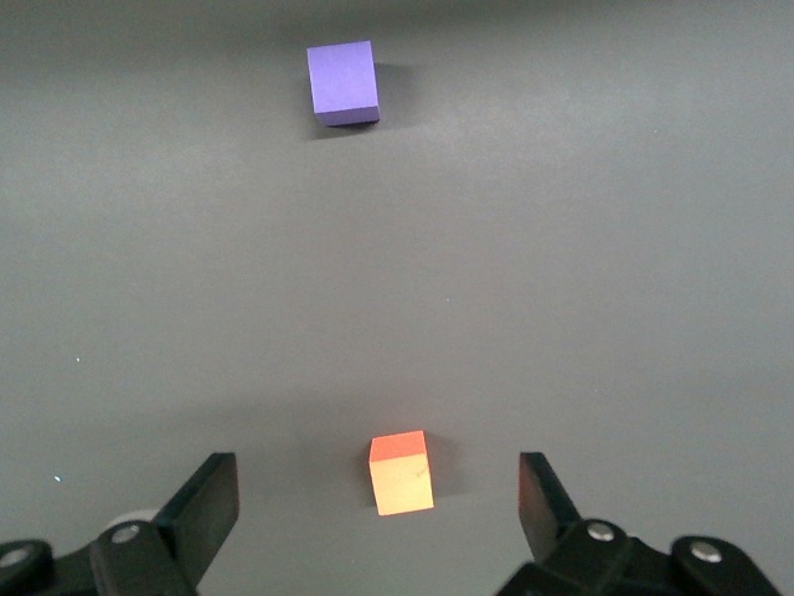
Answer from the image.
Please determine how far apart the purple block at (340, 68) and the orange block at (398, 456) are. No need to be exact. Write numbers in words. Three hundred ninety-four millimetres
Give your best guess for how wide the purple block at (340, 68) is. No need to be exact. Write numbers in words. Sixty-one millimetres
If I'm looking through this camera, how far away is the purple block at (340, 68)? No need to be exact. Write numbers in words. Four hundred fifty-five millimetres
Report the depth value at the orange block at (398, 456). No need to be exact. Write numbers in words. Five hundred eleven millimetres
check: width of the orange block at (398, 456) < 100 millimetres? (Y/N) Y
